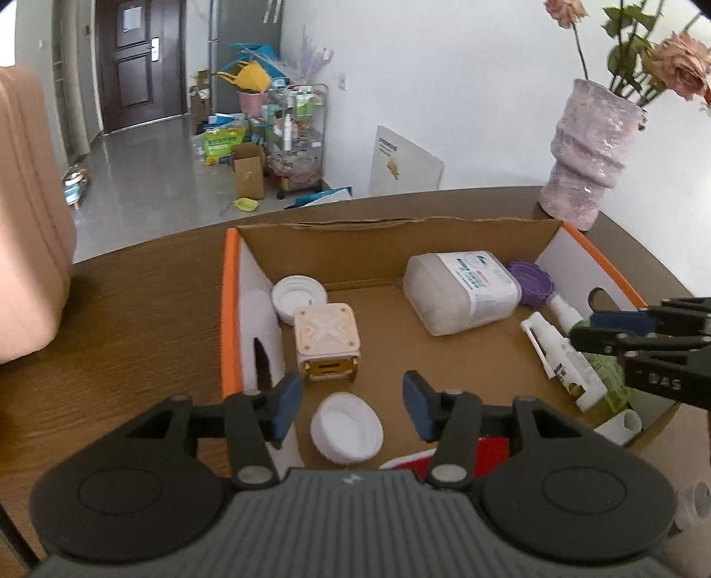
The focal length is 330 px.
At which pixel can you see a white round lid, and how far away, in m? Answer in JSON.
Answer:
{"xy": [347, 429], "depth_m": 0.170}

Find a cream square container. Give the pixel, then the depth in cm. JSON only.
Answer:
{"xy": [327, 338], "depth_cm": 20.7}

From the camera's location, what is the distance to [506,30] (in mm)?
618

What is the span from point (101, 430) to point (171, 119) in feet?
14.724

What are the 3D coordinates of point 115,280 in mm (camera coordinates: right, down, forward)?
(-233, -15, 264)

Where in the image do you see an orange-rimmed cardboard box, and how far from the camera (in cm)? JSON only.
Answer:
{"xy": [229, 311], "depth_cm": 16.4}

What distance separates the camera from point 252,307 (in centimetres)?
19.7

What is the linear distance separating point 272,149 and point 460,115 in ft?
4.299

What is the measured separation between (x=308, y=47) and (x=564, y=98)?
1.753 metres

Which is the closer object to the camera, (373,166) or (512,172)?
(512,172)

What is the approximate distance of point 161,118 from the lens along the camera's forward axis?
10.769 feet

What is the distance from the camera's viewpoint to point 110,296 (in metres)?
0.248

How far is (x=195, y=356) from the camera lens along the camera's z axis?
222mm

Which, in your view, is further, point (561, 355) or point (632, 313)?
point (561, 355)

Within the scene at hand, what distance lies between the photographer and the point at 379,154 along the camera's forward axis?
131.5 cm

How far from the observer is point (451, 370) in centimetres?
23.8

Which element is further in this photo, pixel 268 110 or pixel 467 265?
pixel 268 110

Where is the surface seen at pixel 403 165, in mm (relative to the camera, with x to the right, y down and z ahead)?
(191, -501, 1197)

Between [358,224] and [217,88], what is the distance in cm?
269.3

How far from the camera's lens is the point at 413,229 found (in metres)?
0.263
